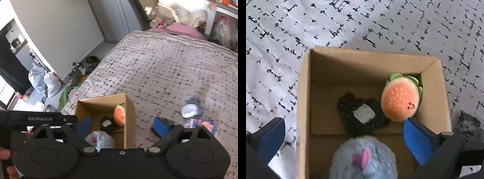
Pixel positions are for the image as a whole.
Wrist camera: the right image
the orange burger plush located at (400, 101) width estimate: 5.2 cm
the orange burger plush located at (400, 101) depth: 29.3 cm
Distance (the open cardboard box located at (304, 95), the orange burger plush located at (400, 101)): 12.8 cm
